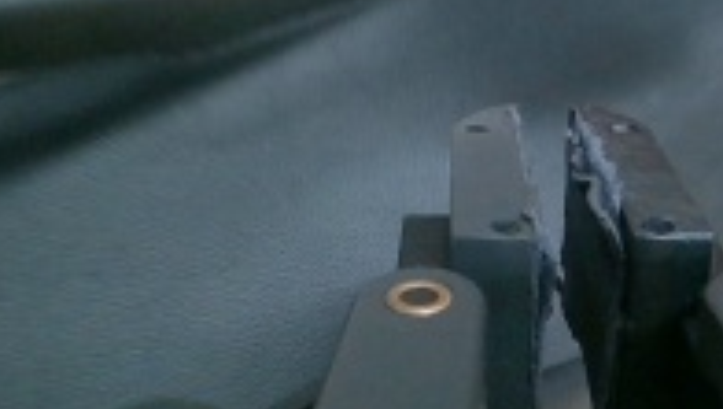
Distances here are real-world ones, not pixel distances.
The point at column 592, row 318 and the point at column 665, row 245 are 13mm apart.
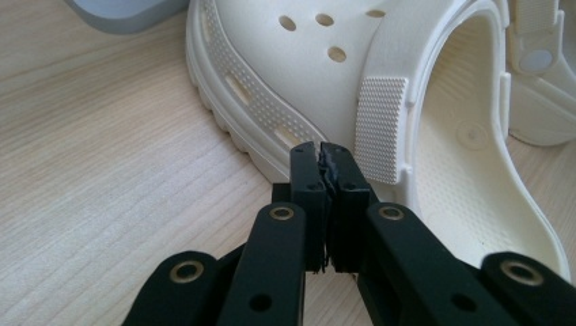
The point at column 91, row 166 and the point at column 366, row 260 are 138mm apart.
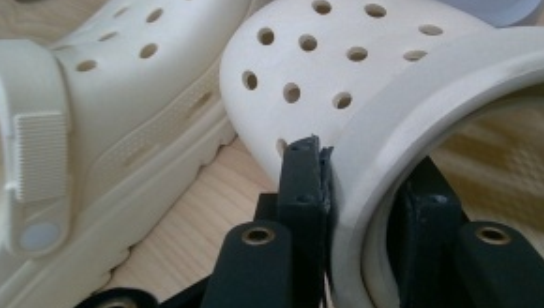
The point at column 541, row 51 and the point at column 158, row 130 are 169mm apart.
